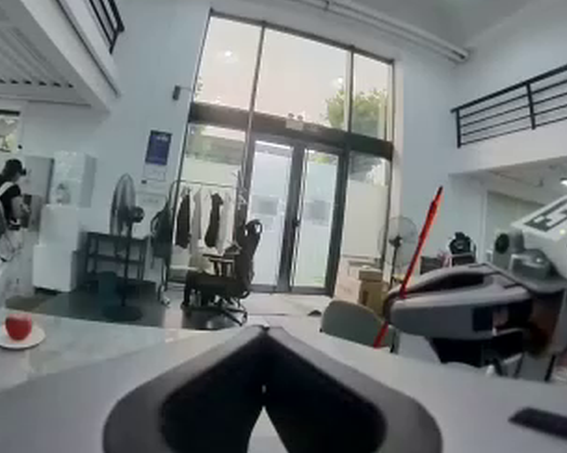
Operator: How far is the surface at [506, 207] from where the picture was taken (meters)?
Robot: 5.3 m.
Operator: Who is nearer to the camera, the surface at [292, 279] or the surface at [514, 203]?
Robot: The surface at [292, 279].
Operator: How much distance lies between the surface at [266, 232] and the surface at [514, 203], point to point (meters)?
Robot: 5.6 m.
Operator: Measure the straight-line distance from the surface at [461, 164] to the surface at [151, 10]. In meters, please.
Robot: 6.0 m.
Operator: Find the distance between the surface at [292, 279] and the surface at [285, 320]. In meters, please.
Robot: 1.1 m.
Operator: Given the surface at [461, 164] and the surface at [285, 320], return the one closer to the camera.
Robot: The surface at [285, 320].
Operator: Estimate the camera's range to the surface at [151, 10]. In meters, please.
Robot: 3.2 m.
